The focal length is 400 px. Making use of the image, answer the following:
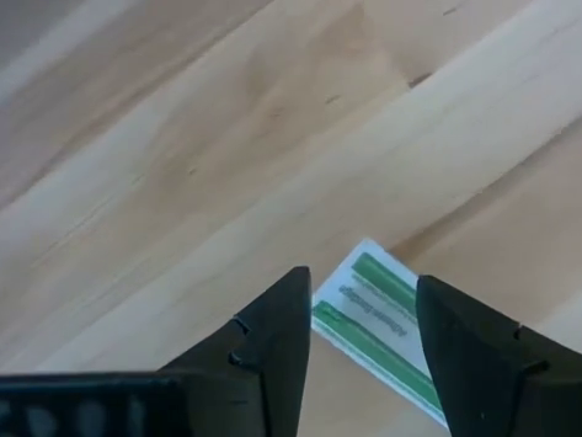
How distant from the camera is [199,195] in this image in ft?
0.415

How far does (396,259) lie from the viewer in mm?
126

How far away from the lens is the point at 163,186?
12.7 cm

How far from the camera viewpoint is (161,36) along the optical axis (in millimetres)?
120

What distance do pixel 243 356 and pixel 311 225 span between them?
67mm

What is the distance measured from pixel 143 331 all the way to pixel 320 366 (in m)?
0.059

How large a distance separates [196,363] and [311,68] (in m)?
0.090

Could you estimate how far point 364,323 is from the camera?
0.130 m

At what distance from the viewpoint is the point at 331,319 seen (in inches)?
5.14

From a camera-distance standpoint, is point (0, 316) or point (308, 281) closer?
point (308, 281)

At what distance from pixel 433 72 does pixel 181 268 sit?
0.099m

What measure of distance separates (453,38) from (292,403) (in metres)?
0.110

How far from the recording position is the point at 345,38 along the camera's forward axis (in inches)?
4.60

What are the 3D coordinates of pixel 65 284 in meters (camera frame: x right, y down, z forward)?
(-0.071, 0.021, 0.133)

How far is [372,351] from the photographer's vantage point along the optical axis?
0.131 meters

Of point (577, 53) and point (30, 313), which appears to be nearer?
point (577, 53)

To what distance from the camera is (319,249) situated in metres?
0.127

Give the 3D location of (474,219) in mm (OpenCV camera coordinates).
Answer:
(59, 0, 123)

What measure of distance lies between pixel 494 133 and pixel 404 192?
33 mm

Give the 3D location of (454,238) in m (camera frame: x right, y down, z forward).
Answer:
(0.053, 0.006, 0.124)

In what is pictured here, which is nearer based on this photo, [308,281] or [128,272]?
[308,281]
